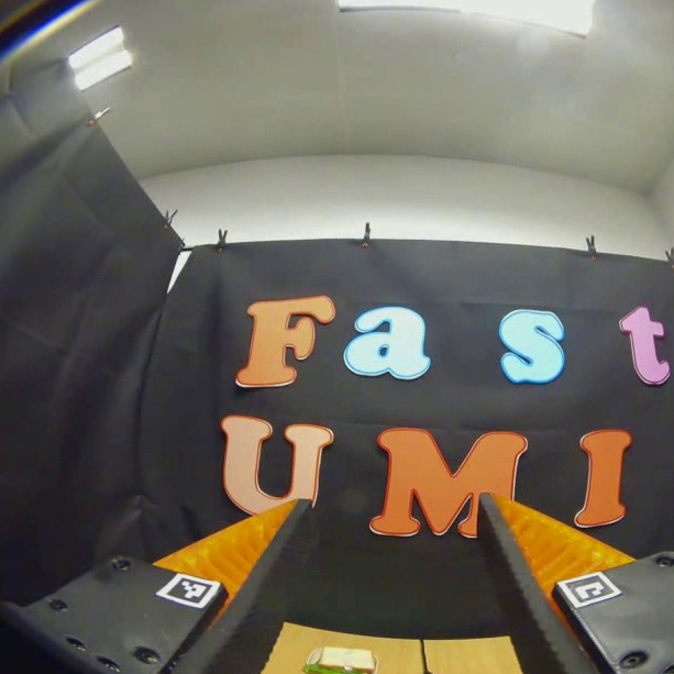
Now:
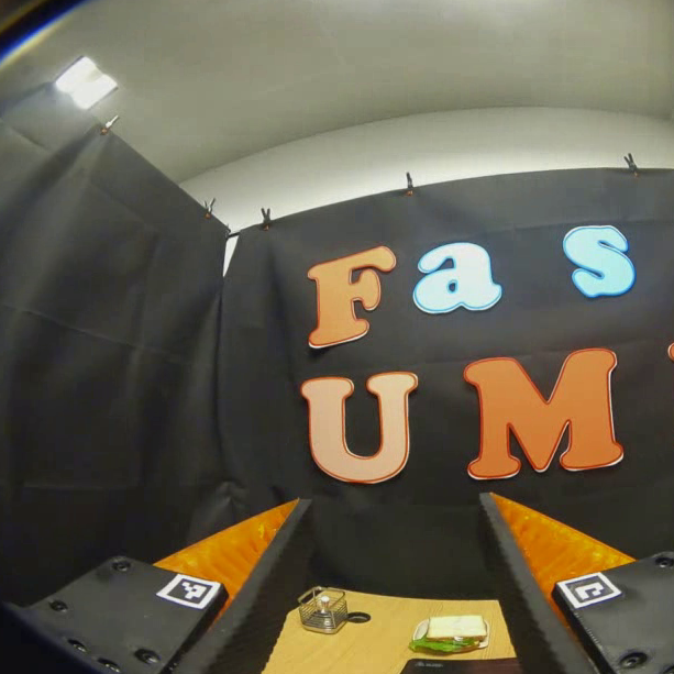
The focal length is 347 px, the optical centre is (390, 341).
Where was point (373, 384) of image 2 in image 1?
[290, 432]
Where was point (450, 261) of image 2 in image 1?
[386, 324]
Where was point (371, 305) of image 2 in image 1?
[302, 354]
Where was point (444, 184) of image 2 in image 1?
[401, 241]
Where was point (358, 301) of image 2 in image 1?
[291, 348]
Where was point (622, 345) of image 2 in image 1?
[535, 432]
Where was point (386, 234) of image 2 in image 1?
[332, 284]
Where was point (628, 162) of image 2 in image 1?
[589, 244]
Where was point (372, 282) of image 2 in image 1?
[307, 331]
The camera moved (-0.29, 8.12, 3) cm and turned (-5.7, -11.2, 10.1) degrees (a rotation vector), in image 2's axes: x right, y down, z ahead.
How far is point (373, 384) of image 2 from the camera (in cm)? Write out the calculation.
Match in image 1: (290, 432)
Lens distortion: too large to triangulate
Depth by eye ≈ 80.8 cm
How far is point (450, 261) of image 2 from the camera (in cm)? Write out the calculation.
Match in image 1: (386, 324)
Lens distortion: too large to triangulate
Depth by eye ≈ 90.7 cm
